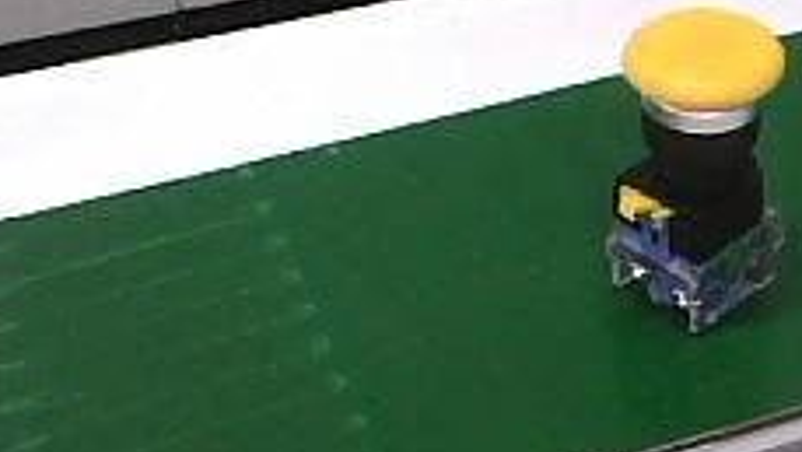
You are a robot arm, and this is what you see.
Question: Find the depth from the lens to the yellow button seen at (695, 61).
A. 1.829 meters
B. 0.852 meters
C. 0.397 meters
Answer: C

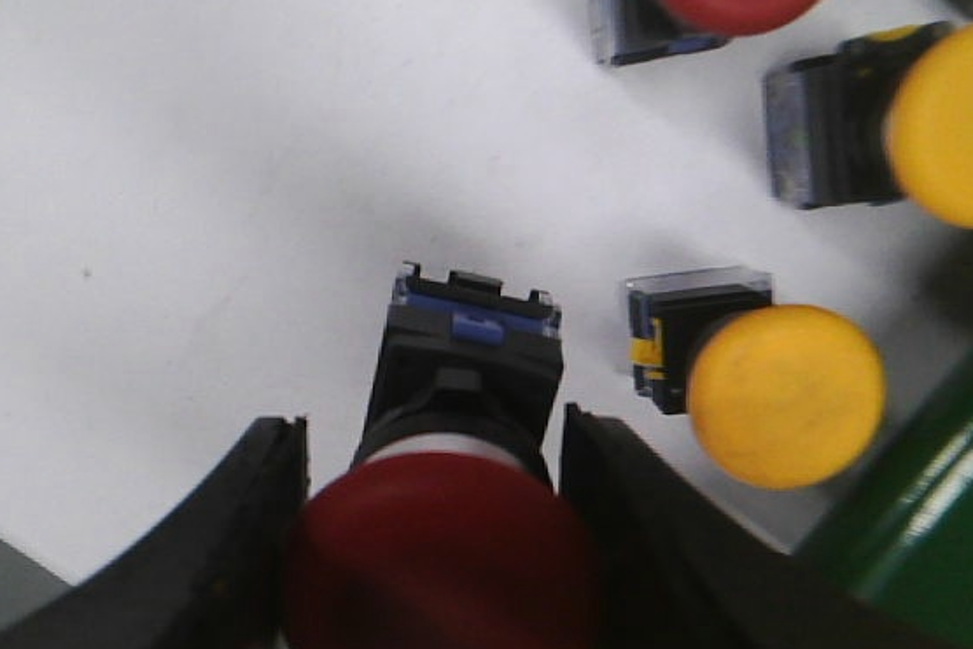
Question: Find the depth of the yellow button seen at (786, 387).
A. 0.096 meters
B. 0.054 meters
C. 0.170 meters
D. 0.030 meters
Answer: C

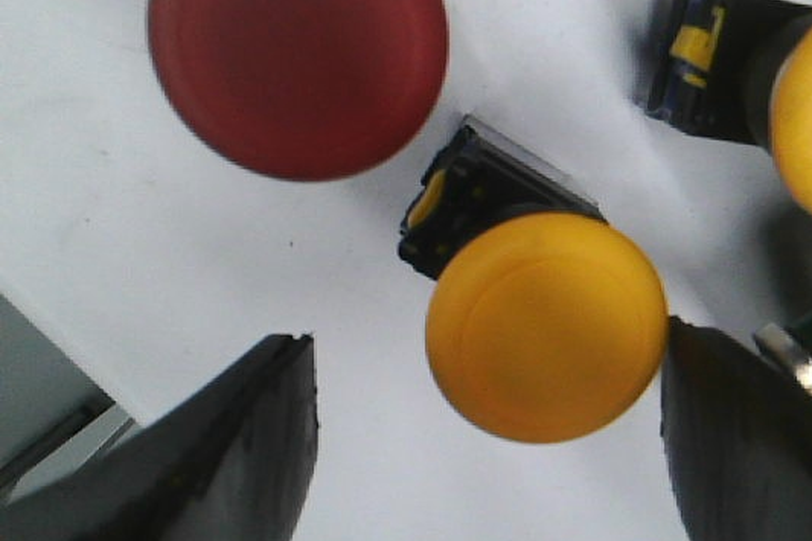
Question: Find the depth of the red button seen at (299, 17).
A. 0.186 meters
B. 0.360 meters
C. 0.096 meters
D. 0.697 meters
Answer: C

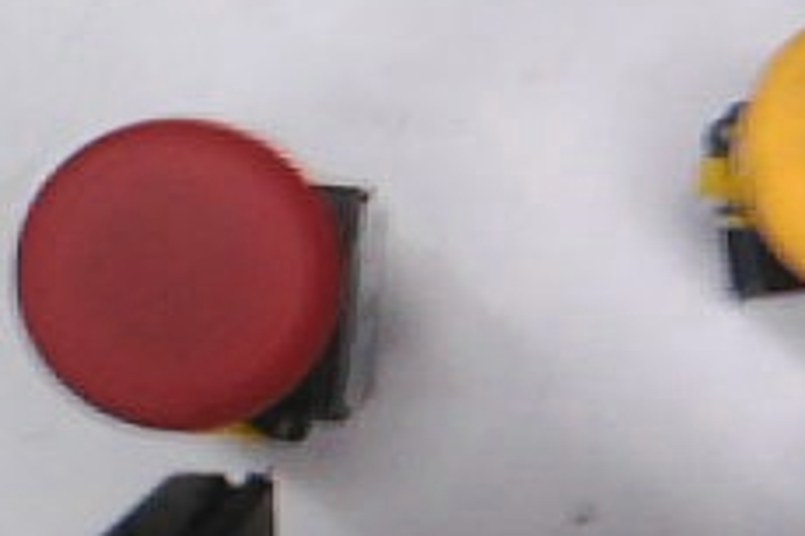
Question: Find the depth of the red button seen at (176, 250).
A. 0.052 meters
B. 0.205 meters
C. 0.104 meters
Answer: B

